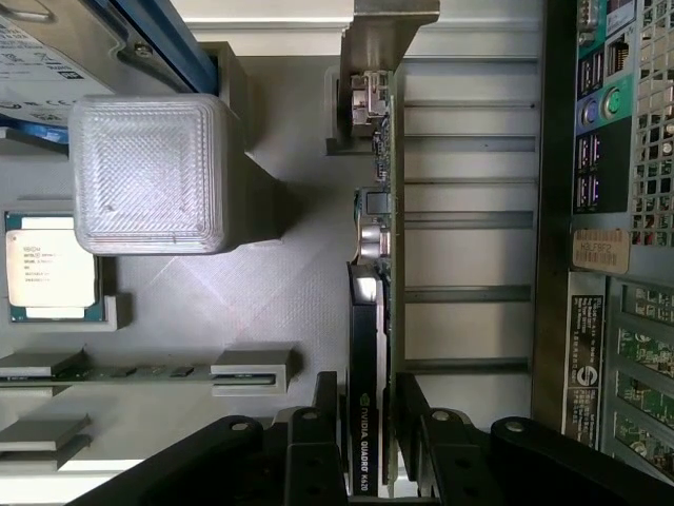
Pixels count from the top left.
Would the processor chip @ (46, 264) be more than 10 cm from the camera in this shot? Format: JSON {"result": true}
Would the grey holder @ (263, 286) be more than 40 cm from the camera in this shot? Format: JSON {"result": false}
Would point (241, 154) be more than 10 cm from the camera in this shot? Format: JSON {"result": false}
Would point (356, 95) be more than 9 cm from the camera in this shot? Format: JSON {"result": true}
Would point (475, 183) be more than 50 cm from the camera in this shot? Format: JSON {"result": false}
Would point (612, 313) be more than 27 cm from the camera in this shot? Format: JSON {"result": false}
